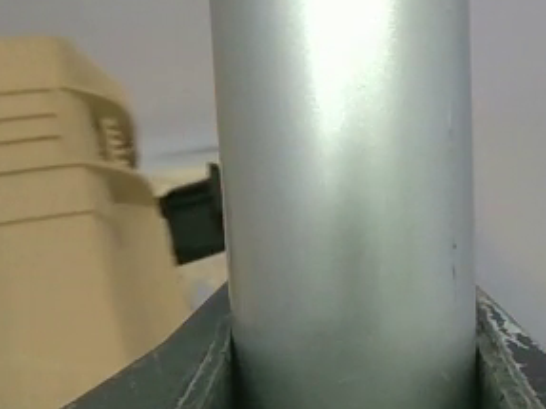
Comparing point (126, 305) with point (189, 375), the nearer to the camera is point (189, 375).
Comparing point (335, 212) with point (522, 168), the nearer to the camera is point (335, 212).
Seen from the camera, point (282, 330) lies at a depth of 104 millimeters.
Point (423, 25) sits 100 millimeters from the camera.
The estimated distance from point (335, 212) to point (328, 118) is 11 millimeters.
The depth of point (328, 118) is 99 millimeters.
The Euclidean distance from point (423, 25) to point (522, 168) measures 539 millimeters.
